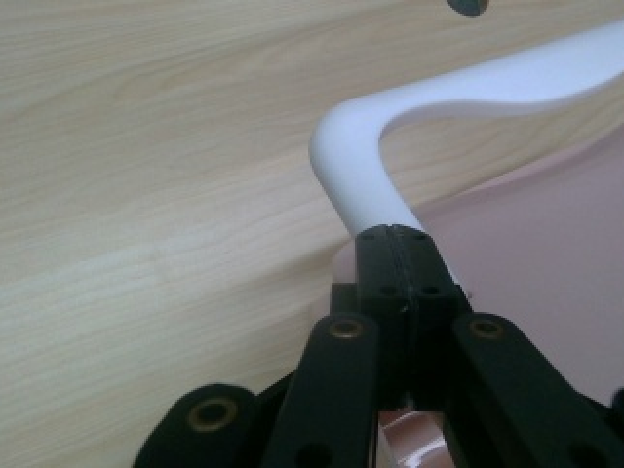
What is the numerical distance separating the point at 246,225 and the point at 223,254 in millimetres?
27

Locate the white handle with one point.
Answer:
(482, 92)

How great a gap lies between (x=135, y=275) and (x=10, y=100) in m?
0.146

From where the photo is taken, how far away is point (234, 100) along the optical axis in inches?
13.02

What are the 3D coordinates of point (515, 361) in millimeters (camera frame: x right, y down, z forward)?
(32, 20, 63)

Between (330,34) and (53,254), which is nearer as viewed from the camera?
(53,254)

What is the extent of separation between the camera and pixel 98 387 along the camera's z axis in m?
0.284

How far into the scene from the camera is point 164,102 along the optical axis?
321mm

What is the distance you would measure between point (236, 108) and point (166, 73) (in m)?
0.057

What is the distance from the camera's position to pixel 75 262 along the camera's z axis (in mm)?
294

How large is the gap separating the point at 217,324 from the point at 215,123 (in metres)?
0.149

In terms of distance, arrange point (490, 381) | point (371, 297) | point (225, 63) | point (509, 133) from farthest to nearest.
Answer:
1. point (509, 133)
2. point (225, 63)
3. point (371, 297)
4. point (490, 381)

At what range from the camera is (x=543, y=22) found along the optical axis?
395 mm

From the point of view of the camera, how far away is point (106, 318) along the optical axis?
29.1 centimetres

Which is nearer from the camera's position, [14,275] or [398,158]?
[14,275]

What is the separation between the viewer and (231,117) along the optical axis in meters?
0.328

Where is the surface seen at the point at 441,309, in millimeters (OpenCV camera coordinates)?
(25, 14, 78)

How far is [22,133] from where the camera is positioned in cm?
30.1
